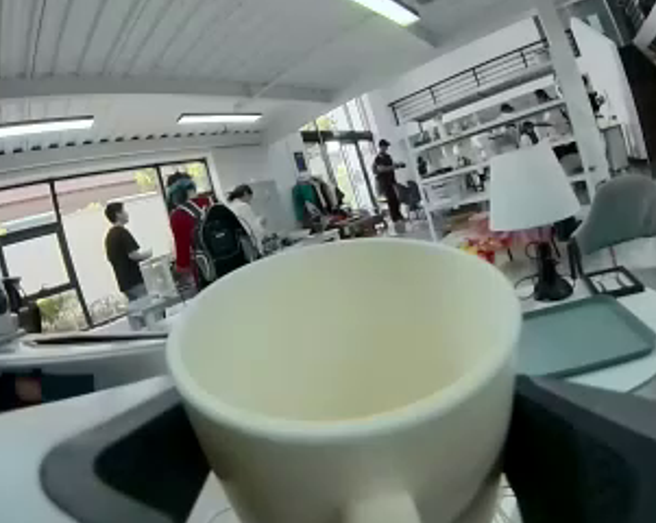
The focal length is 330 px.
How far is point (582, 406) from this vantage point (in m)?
0.07

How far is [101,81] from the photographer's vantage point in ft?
8.54

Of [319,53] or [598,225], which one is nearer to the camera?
[598,225]

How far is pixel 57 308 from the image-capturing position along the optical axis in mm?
3861

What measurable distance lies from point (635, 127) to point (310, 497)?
613.4 centimetres

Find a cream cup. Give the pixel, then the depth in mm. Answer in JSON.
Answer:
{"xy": [343, 395], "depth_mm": 125}

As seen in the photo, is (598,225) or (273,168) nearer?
(598,225)

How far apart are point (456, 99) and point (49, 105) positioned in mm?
4693

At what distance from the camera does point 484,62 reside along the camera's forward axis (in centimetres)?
378.7

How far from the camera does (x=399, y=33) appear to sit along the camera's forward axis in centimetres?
320.2

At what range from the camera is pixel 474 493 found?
0.262ft

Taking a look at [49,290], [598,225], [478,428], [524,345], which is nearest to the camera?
[478,428]

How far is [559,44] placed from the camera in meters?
2.68

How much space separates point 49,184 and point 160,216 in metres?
1.73

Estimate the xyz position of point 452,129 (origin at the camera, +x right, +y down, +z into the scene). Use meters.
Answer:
(1.544, -1.617, 3.698)

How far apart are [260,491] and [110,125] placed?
4.93m

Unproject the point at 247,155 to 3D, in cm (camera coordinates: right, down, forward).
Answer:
(-136.5, -174.5, 524.6)

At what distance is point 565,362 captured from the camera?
45.7 centimetres
